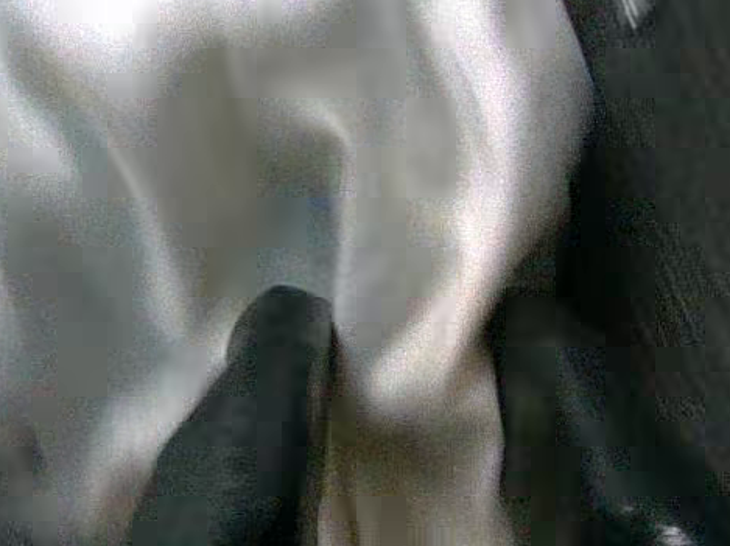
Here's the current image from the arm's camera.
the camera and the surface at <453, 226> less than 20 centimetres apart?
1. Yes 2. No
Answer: 1. Yes
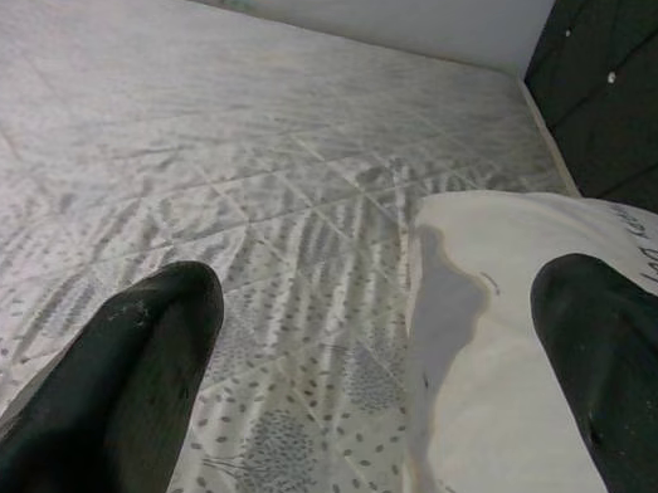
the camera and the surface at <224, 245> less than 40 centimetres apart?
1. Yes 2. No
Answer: 2. No
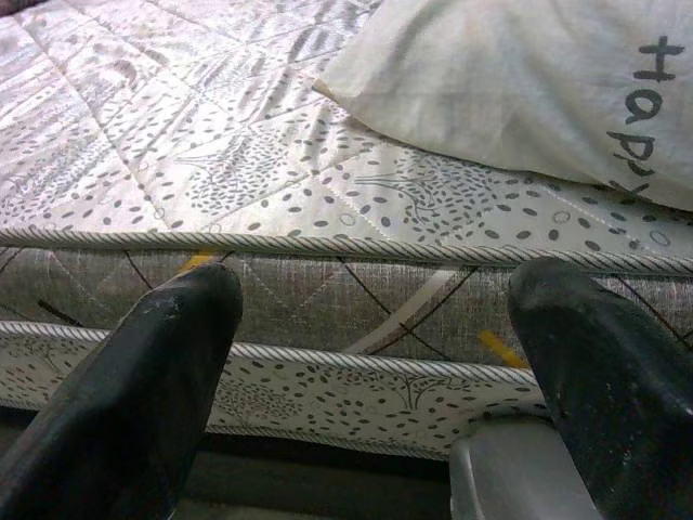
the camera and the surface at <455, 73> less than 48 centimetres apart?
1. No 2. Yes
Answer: 2. Yes
